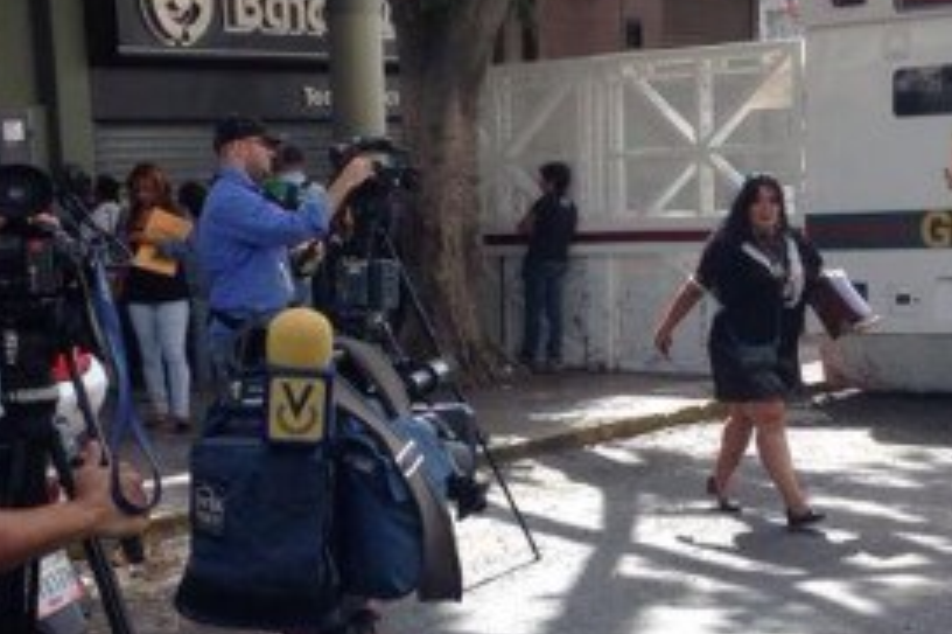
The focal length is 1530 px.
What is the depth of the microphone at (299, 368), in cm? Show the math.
Opposite edges: (299, 307), (299, 444)
Real size across the view ≈ 24.8 cm
Size in pixels = 444 - 307 = 137 px
Depth = focal length * real size / size in pixels = 1530 * 24.8 / 137 = 277.0 cm
